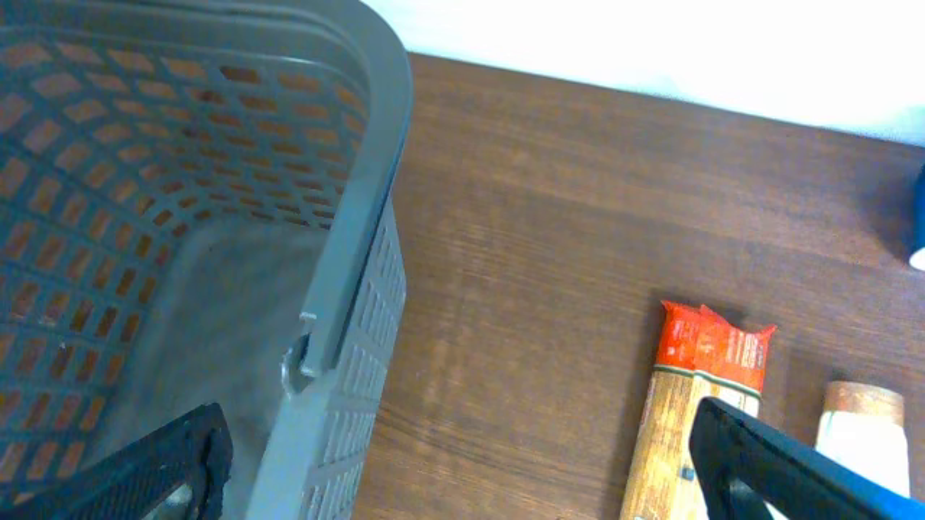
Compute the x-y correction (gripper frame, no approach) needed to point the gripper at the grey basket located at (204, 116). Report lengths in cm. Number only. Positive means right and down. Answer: [-17, -2]
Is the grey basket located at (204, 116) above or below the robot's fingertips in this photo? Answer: above
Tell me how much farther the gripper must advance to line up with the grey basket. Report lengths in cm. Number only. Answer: 25
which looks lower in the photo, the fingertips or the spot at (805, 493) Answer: the spot at (805, 493)
